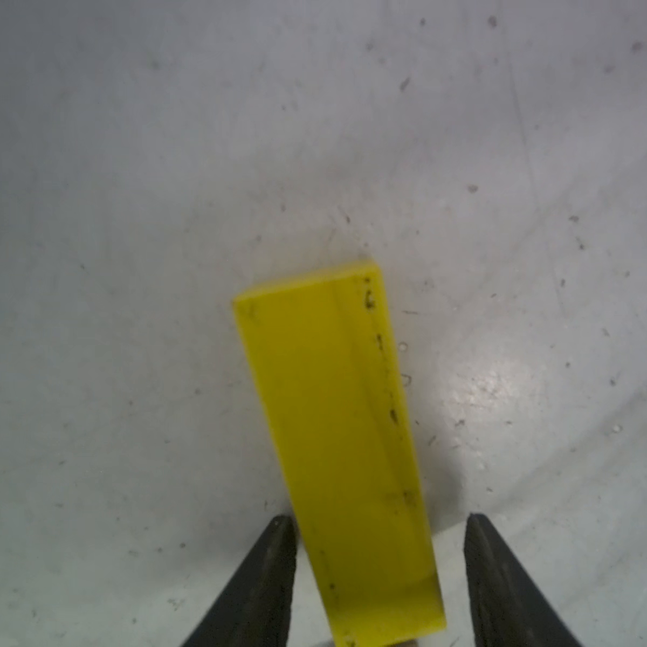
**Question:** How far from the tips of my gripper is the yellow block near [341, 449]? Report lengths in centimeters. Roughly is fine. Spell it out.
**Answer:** Three centimetres.

